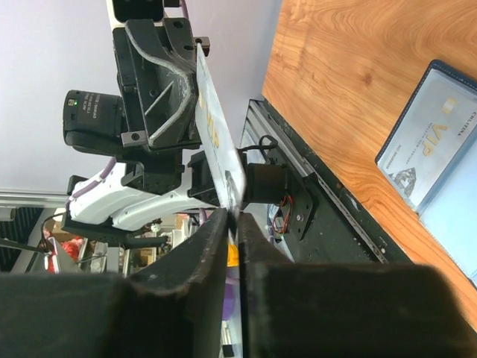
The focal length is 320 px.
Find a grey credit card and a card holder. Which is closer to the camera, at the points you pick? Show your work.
Grey credit card: at (445, 112), depth ~ 23.2 cm
Card holder: at (471, 156), depth ~ 21.1 cm
Comparison: 21.1 < 23.2
Closer to the camera: card holder
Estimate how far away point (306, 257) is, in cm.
43.2
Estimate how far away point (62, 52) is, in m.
0.61
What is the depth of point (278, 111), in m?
0.58
